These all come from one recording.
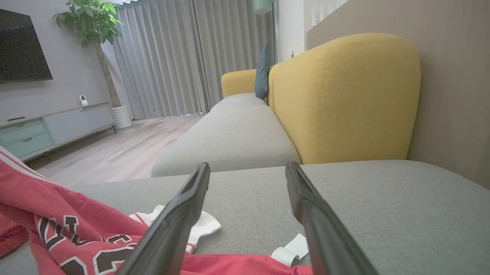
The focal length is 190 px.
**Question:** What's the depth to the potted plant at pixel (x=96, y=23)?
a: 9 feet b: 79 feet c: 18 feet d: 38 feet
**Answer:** a

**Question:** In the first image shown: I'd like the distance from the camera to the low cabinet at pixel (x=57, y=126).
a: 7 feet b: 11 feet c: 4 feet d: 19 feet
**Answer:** a

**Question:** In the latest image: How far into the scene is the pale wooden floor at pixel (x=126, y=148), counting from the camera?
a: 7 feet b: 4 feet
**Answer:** a

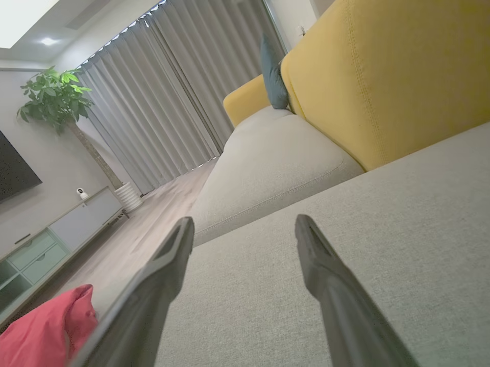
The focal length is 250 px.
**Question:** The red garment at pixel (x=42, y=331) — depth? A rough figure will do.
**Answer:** 1 foot

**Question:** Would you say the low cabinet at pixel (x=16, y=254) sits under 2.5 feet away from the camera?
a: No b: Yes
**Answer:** a

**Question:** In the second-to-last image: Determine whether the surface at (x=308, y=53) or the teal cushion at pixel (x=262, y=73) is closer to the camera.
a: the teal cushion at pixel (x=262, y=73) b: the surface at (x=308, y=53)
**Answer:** b

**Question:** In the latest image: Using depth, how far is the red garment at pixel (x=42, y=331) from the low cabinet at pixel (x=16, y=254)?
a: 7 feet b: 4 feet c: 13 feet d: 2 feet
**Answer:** a

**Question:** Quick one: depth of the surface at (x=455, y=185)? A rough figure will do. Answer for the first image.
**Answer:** 1 foot

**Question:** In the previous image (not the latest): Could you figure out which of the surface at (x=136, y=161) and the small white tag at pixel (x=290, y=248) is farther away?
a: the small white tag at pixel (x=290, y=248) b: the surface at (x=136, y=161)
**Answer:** b

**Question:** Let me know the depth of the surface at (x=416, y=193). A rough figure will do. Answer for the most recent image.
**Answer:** 1 foot

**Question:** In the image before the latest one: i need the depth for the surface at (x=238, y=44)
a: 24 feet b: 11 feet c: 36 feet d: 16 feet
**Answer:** b

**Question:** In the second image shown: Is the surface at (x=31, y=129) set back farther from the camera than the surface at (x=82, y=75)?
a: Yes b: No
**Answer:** b

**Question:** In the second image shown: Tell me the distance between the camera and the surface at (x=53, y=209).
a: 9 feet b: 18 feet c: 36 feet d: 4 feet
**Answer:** a

